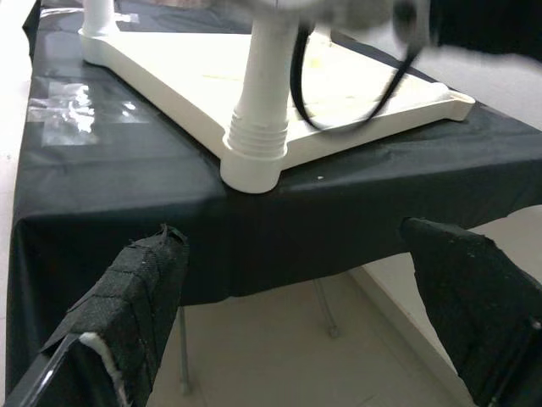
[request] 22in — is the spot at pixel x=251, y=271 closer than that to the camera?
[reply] yes
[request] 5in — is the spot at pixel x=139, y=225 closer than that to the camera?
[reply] no
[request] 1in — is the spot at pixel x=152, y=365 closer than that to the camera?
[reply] no
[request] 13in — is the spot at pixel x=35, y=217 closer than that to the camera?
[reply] yes
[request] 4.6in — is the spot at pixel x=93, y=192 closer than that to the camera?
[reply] no
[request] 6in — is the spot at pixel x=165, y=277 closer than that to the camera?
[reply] yes
